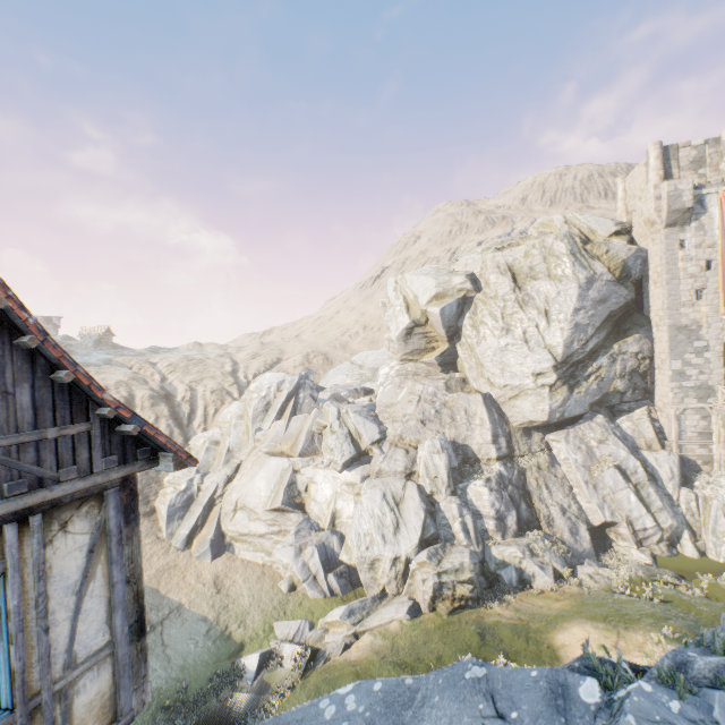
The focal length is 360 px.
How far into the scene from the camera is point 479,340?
29.0 metres

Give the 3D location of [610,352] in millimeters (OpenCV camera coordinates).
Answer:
(17625, -686, 25812)

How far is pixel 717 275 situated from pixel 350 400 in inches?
1066

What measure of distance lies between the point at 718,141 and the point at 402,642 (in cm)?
4050

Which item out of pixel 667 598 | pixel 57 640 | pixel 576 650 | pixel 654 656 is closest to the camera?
pixel 57 640

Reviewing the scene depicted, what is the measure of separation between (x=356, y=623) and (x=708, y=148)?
4094cm

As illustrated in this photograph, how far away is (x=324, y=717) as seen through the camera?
14.2 ft

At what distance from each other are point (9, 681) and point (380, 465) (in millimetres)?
23225

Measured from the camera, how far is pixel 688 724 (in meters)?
3.76

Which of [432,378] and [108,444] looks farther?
[432,378]

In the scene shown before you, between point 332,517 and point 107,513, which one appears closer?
point 107,513

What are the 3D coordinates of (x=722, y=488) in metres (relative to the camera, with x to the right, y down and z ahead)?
(21.87, 7.68, 22.05)

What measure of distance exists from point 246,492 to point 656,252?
33528 mm

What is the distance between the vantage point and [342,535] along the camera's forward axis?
2334 centimetres

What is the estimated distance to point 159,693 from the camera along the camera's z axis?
15.3 meters

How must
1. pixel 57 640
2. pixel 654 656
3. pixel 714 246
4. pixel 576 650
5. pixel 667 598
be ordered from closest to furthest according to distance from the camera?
pixel 57 640
pixel 654 656
pixel 576 650
pixel 667 598
pixel 714 246

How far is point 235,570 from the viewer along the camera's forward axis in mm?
22391

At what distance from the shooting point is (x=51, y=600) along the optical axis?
3.76 m

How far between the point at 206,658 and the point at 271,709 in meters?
4.57

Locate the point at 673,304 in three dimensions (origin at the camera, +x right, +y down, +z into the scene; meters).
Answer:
(20.72, -3.89, 24.16)

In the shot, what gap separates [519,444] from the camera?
26047 mm

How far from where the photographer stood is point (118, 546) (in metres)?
4.35

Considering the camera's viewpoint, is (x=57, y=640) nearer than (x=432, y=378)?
Yes
